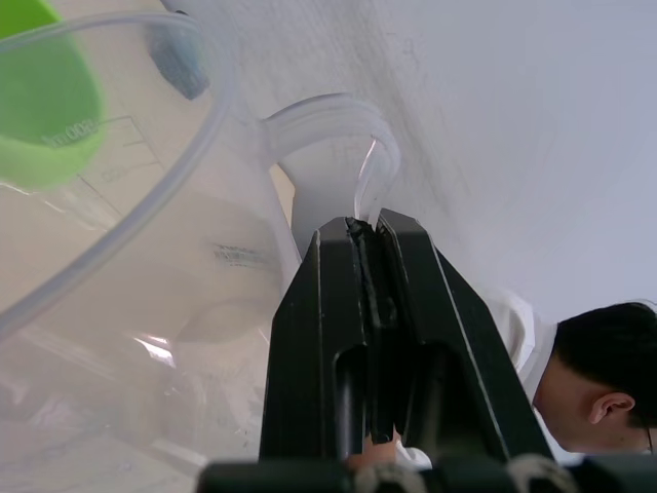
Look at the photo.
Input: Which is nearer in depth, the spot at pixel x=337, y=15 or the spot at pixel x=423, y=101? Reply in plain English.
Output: That would be the spot at pixel x=337, y=15.
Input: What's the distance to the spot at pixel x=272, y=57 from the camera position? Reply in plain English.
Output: It's 0.604 m away.
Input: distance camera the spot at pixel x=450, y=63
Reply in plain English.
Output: Approximately 0.603 m.
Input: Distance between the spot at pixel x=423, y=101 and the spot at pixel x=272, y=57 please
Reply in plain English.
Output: It's about 0.256 m.
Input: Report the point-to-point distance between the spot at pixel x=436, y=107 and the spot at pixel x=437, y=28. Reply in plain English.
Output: Around 0.139 m, point to point.
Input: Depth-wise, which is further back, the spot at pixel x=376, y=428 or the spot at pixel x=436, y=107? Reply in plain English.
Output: My answer is the spot at pixel x=436, y=107.
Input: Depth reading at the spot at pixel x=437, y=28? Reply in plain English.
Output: About 0.562 m.
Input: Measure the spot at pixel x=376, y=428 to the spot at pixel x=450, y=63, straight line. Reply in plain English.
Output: About 0.639 m.
